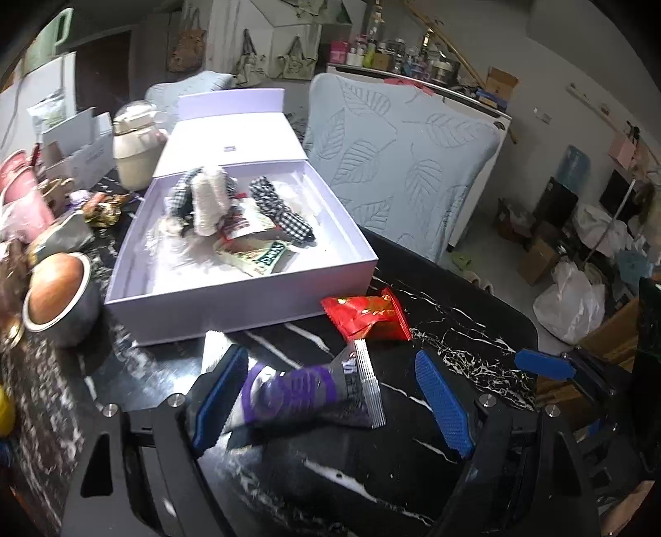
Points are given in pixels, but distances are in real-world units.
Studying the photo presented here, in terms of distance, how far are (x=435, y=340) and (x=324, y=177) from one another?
1.509 ft

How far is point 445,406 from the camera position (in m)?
0.08

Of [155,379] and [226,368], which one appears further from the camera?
[155,379]

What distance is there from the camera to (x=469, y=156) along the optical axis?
41.5cm

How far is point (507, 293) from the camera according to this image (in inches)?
55.45

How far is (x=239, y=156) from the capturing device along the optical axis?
1.027 ft

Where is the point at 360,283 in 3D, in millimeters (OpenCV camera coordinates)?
(26, 4, 216)

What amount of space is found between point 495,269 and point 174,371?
194.1 cm

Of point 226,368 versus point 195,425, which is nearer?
point 195,425

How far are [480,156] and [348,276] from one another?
0.43m

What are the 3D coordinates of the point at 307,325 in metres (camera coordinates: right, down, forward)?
(-0.019, 0.040, 0.218)

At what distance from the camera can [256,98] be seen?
40.6 cm

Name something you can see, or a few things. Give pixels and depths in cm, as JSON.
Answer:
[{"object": "black marble table", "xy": [371, 475], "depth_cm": 13.5}, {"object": "white plush toy", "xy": [208, 198], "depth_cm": 20.3}, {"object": "purple-and-grey snack packet", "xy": [306, 391], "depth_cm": 13.1}, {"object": "leaf-patterned cover", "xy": [405, 165], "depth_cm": 48.6}, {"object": "red packet", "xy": [368, 315], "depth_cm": 19.5}, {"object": "open lavender box", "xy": [239, 306], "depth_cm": 18.4}]

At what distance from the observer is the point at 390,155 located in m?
0.49

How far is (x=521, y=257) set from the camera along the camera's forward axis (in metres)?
1.77

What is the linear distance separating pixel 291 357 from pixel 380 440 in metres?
0.10

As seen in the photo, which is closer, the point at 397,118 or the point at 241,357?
the point at 241,357

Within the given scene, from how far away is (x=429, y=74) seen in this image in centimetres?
111.9
